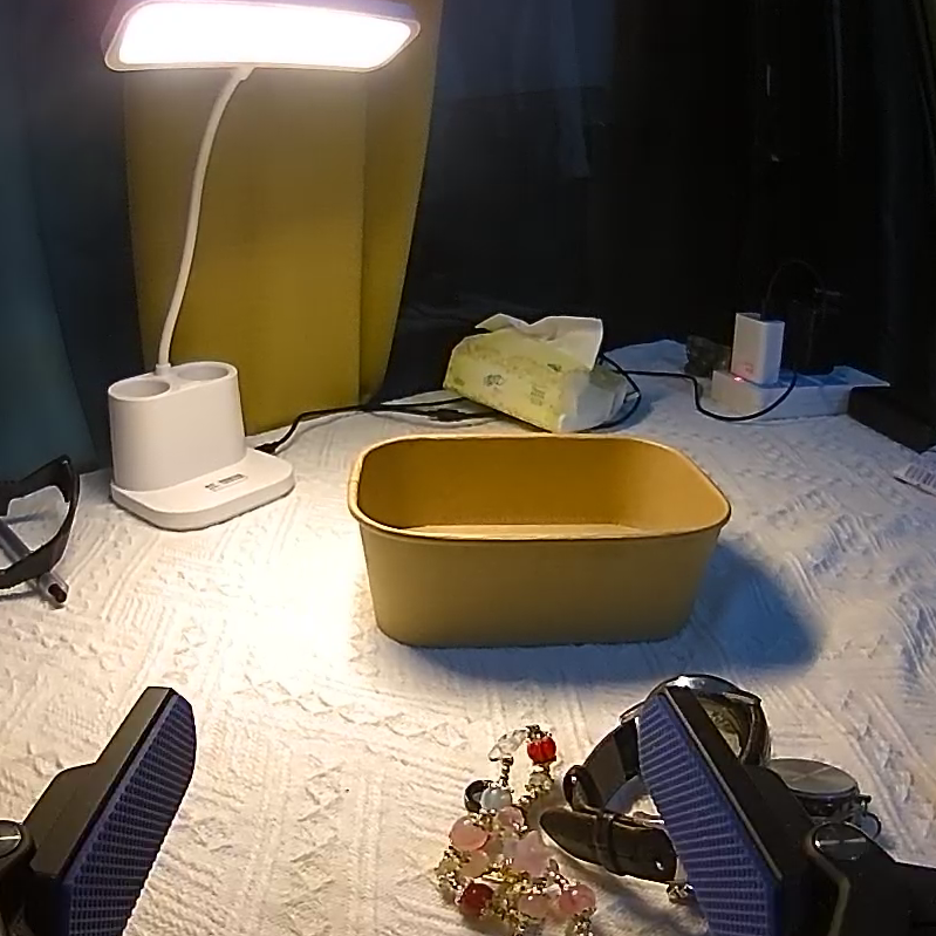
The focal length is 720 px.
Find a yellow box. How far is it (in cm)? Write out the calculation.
Pixel: (544, 579)
Opposite edges: (362, 543), (720, 533)
Span in the image = sqrt((720 - 362)^2 + (543 - 533)^2) = 358 px
Physical span ≈ 14.6 cm
Depth = focal length * physical span / span in the image = 720 * 14.6 / 358 = 29.4 cm
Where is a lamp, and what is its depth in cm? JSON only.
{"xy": [204, 462], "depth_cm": 44.3}
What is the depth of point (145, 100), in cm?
40.7
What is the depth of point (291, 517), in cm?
41.9
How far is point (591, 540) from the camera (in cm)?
27.1
